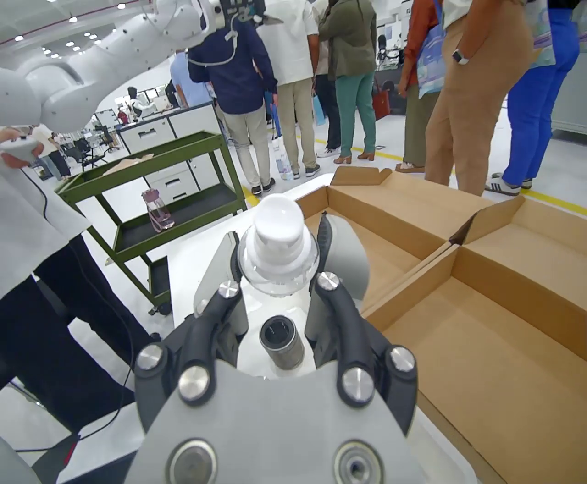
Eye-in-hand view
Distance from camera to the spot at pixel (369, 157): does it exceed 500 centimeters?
Nope
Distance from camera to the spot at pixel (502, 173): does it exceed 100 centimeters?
Yep
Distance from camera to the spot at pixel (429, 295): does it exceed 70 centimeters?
Nope
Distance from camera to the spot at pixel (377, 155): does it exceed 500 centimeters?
Nope
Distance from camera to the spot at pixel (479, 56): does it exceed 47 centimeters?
Yep
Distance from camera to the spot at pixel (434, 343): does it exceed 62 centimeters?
Nope
